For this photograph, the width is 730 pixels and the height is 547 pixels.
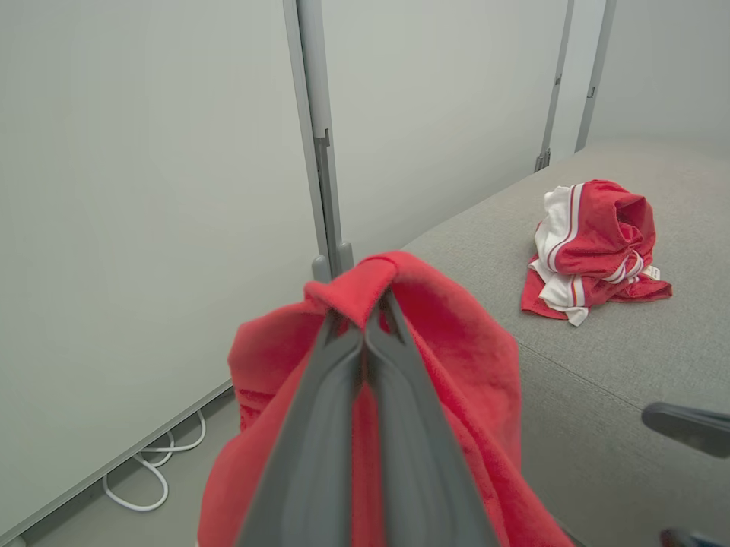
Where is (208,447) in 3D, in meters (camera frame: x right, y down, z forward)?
(-0.306, 0.343, 0.736)

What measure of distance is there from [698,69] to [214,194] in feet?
4.403

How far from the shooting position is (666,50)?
1.019 m

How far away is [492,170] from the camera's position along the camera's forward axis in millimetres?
1276

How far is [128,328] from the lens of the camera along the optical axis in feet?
1.926

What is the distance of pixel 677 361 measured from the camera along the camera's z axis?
1.225 ft

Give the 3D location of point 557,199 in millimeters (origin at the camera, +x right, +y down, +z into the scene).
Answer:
(258, -100, 485)

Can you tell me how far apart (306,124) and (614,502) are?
0.715 metres

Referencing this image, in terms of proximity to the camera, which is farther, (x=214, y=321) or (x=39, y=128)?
(x=214, y=321)

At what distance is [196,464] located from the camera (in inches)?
27.82

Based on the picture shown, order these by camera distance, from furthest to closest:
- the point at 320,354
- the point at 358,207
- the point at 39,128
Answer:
the point at 358,207, the point at 39,128, the point at 320,354

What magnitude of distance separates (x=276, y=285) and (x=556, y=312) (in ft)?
1.746

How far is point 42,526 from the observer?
2.047ft

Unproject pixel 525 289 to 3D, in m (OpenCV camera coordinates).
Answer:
(0.209, 0.020, 0.477)

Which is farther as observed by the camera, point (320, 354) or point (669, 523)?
point (669, 523)

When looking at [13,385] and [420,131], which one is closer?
[13,385]

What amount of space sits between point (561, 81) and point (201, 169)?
134.3 centimetres

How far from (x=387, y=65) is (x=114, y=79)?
1.699 ft

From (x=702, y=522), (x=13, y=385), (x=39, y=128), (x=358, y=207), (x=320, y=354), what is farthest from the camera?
(x=358, y=207)

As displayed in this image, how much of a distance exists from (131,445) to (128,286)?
0.997ft

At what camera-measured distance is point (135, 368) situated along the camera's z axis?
617 millimetres

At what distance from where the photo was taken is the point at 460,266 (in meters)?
0.557

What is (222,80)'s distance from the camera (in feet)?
1.816
